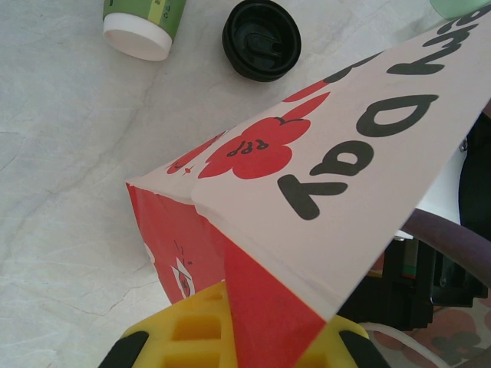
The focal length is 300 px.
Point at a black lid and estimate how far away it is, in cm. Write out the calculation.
Position in the image: (261, 41)
Opposite edges: (222, 41), (300, 41)
Apparent size = 300 − 222 = 78 px
Physical size ≈ 9.1 cm
Distance = focal length × physical size ÷ apparent size = 300 × 9.1 ÷ 78 = 35.0 cm
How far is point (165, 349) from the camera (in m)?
0.058
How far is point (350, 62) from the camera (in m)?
0.414
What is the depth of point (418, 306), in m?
0.138
